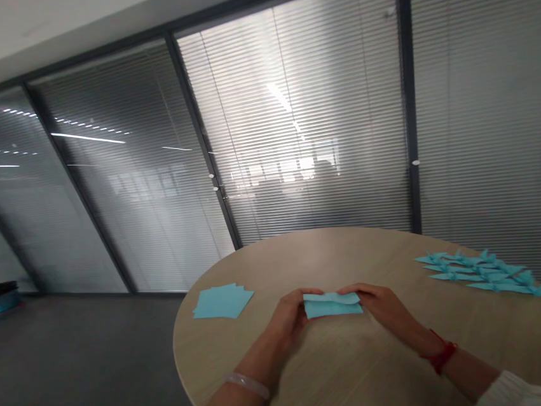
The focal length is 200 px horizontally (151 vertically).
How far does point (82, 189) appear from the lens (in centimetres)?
165.8

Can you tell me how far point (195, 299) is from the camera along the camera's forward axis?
54.8cm

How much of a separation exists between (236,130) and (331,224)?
0.92 meters

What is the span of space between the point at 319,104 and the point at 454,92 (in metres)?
0.59

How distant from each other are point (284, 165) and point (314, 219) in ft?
1.64

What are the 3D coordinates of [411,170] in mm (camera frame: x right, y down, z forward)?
(733, -220, 1027)

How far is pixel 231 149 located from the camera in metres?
1.23

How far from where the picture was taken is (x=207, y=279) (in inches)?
26.15

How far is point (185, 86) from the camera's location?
1.14 metres

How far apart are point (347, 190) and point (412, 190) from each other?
0.33 meters

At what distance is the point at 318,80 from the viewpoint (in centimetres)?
100.5

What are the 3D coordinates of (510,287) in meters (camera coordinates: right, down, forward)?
(0.512, 0.238, 0.412)

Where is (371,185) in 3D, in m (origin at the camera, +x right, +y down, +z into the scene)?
(0.557, -0.126, 1.095)

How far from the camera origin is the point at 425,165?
994 mm

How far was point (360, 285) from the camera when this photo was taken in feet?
1.23

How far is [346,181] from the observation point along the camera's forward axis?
44.94 inches
